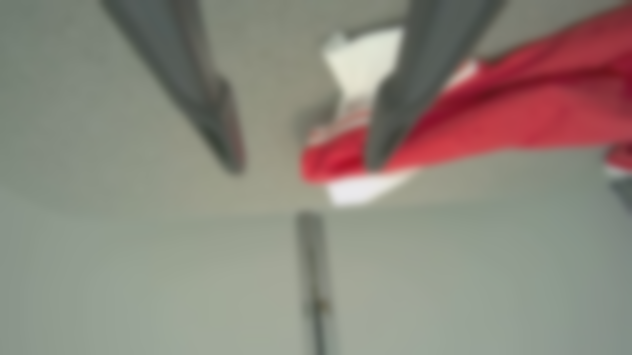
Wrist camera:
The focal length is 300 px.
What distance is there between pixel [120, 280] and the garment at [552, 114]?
867 millimeters.
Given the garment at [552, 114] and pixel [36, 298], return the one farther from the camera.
Pixel [36, 298].
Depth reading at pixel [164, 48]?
65 millimeters.
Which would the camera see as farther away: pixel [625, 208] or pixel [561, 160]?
Pixel [625, 208].
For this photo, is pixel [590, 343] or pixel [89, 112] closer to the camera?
Pixel [89, 112].
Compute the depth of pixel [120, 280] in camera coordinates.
700 millimeters.
